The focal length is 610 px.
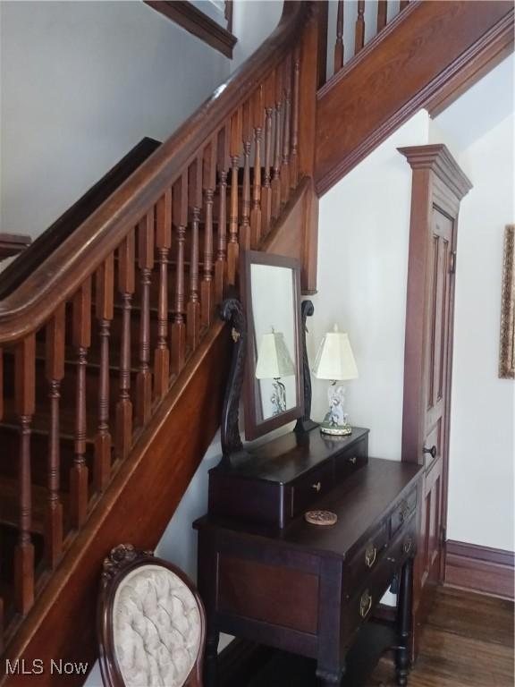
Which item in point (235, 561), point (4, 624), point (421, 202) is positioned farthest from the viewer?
point (421, 202)

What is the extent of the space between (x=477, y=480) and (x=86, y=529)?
259cm

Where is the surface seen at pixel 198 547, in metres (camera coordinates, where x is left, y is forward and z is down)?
(0.20, 2.08, 0.69)

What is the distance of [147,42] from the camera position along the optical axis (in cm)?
331

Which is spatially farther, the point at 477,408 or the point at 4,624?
the point at 477,408

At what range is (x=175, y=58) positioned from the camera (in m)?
3.52

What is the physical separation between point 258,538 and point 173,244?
4.67 ft

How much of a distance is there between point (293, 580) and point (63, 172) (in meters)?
2.10

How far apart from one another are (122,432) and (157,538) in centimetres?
41

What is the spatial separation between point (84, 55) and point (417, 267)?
1.87 meters

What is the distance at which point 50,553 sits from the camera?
1.59 m

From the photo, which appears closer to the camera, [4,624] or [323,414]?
[4,624]

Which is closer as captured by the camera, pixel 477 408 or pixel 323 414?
pixel 323 414

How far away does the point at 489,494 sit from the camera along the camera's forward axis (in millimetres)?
3529

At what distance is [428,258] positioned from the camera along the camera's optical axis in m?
2.69

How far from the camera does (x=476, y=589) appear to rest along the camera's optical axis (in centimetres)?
349

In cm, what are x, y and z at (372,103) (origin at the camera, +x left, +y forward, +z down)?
(-52, 277, -108)

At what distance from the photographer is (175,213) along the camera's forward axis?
196 cm

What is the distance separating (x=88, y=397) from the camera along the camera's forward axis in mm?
2238

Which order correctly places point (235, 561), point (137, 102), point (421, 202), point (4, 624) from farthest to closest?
point (137, 102)
point (421, 202)
point (235, 561)
point (4, 624)

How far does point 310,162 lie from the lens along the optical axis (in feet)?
9.32

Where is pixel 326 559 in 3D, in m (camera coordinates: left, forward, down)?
(-0.20, 1.78, 0.63)

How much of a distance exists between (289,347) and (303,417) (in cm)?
36
